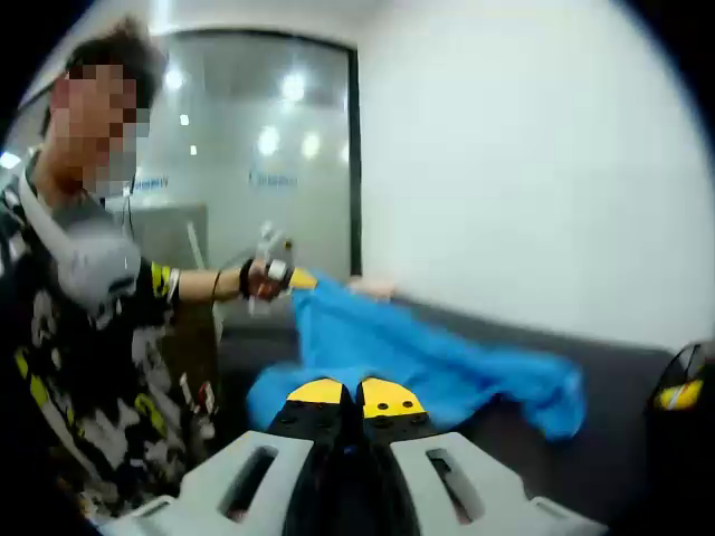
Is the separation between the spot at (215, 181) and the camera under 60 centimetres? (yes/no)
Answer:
No
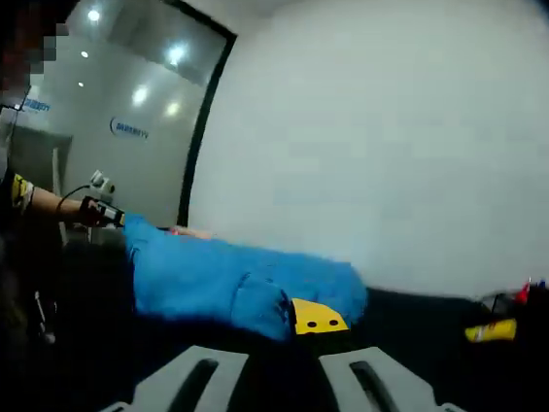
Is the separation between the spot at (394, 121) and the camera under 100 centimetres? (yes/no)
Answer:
Yes
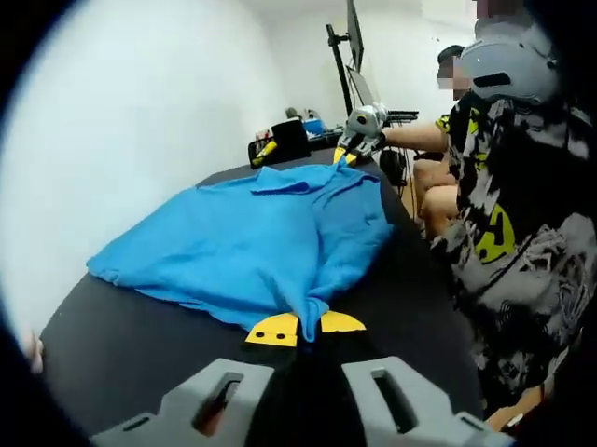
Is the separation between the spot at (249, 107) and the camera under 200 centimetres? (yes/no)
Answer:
Yes
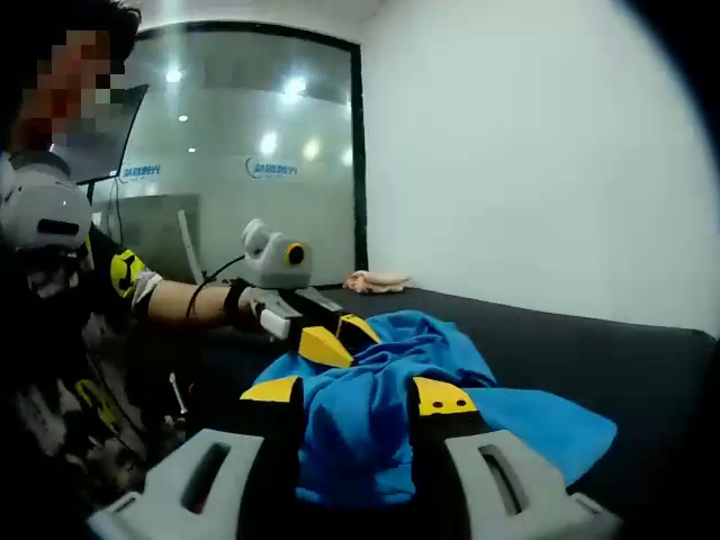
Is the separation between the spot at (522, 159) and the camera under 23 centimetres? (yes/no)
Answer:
No
